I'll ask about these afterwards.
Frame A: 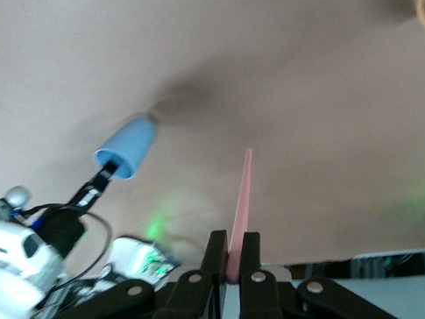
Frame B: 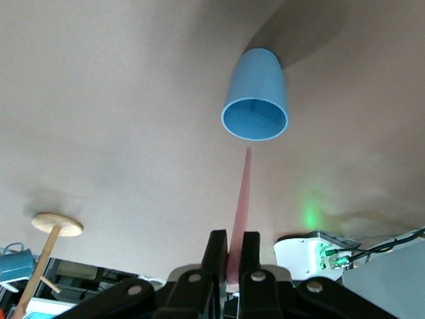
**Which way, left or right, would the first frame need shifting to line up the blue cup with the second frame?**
right

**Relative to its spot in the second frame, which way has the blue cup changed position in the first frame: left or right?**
left

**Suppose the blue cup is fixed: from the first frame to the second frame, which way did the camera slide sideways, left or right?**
left

